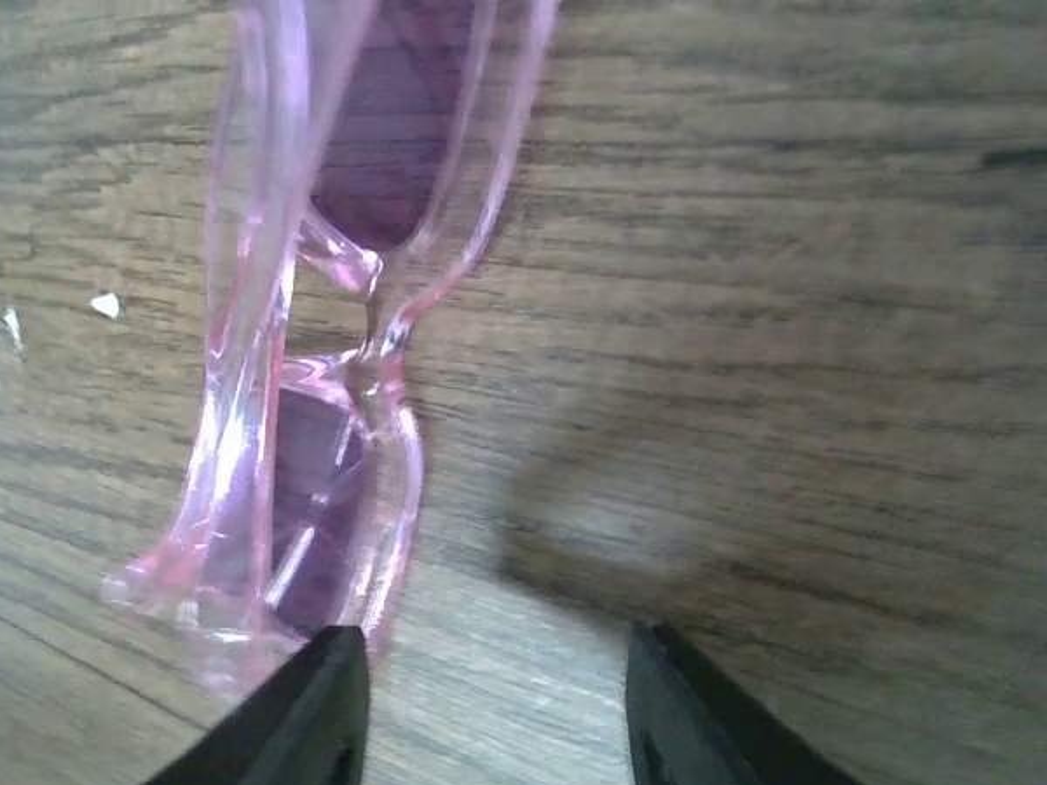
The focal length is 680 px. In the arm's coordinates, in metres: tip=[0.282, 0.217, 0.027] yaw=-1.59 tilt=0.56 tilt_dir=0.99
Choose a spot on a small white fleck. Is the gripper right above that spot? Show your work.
Small white fleck: pixel (107, 304)
Spot straight below the gripper: (539, 624)
Error right in the picture ≈ -0.100 m
Error up in the picture ≈ 0.050 m
Picture right, in the arm's axes = (cos(yaw), sin(yaw)) = (cos(-1.59), sin(-1.59)) = (-0.019, -1.000)
Picture up, in the arm's axes = (-sin(yaw), cos(yaw)) = (1.000, -0.019)
Move = error right × picture right + error up × picture up = -0.100 × (-0.019, -1.000) + 0.050 × (1.000, -0.019) = (0.052, 0.099) m
Target = tip + move = (0.282, 0.217) + (0.052, 0.099) = (0.334, 0.316) m
Distance to move = √(0.052² + 0.099²) = 0.112 m
Lined up (within 0.02 m)? 0.112 ≥ 0.02, so no
